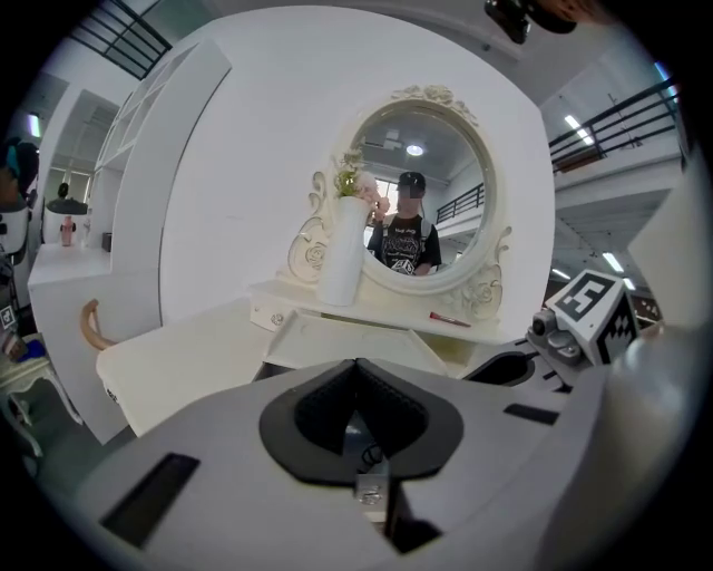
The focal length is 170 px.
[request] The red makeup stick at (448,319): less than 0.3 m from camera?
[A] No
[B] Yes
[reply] A
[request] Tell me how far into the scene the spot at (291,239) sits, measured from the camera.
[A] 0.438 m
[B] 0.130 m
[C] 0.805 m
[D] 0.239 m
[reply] A
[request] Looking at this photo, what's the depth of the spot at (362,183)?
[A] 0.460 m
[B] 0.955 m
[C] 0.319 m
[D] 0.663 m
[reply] C
